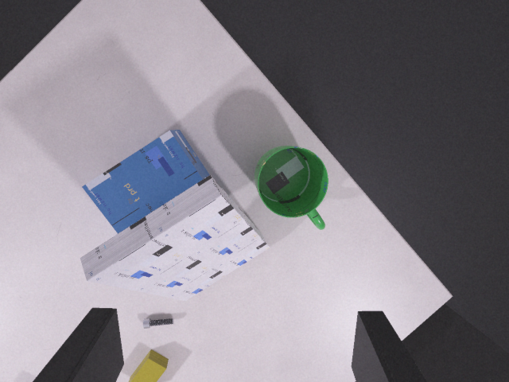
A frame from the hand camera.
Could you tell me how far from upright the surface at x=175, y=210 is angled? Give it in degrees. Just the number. 51
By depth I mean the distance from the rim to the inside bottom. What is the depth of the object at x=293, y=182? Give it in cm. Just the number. 6.6
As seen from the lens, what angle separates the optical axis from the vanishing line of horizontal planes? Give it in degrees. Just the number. 78
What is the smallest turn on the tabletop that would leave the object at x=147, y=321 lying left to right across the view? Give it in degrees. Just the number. 2
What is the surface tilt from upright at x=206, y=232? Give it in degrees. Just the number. 39
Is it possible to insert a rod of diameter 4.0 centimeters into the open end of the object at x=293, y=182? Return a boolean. True
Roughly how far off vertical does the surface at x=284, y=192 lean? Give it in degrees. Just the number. 90
